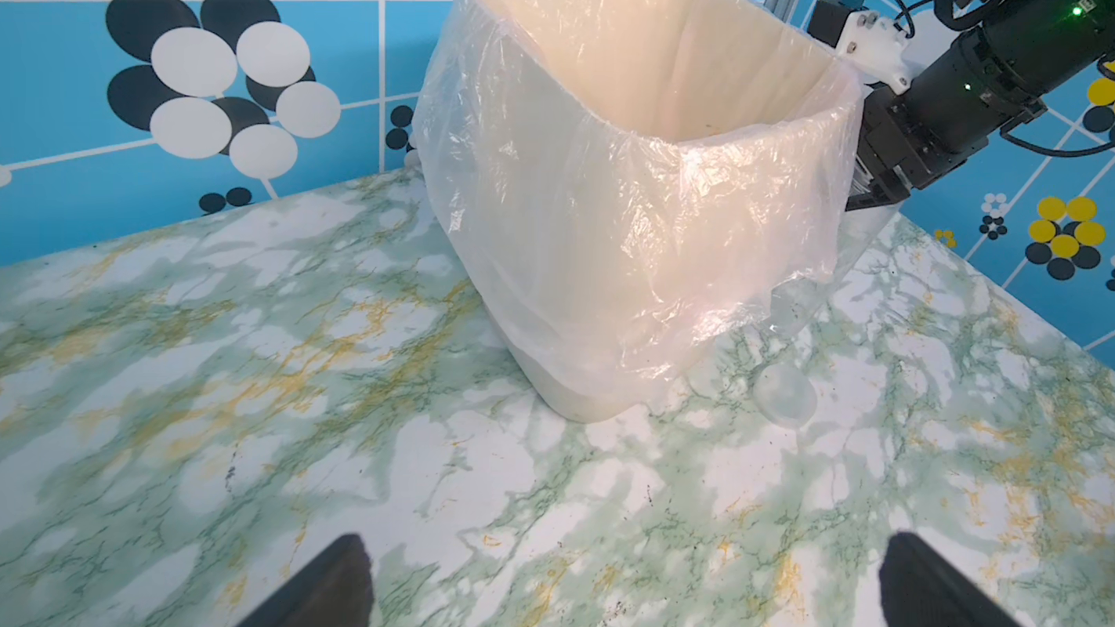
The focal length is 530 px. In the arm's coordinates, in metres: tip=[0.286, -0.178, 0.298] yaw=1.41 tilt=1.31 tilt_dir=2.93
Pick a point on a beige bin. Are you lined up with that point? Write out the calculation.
Beige bin: pixel (619, 244)
Where the gripper would land, going straight down: below the image
Gap right in the image ≈ 0.012 m
Gap up in the image ≈ 0.147 m
Image right, in the arm's axes = (cos(yaw), sin(yaw)) = (cos(1.41), sin(1.41)) = (0.160, 0.987)
Image up, in the arm's axes = (-sin(yaw), cos(yaw)) = (-0.987, 0.160)
Move = gap right × image right + gap up × image up = 0.012 × (0.160, 0.987) + 0.147 × (-0.987, 0.160) = (-0.143, 0.035) m
New position = tip + move = (0.286, -0.178) + (-0.143, 0.035) = (0.143, -0.143) m
Length of the move = √((-0.143)² + 0.035²) = 0.147 m
Lined up (within 0.02 m)? 0.147 ≥ 0.02, so no
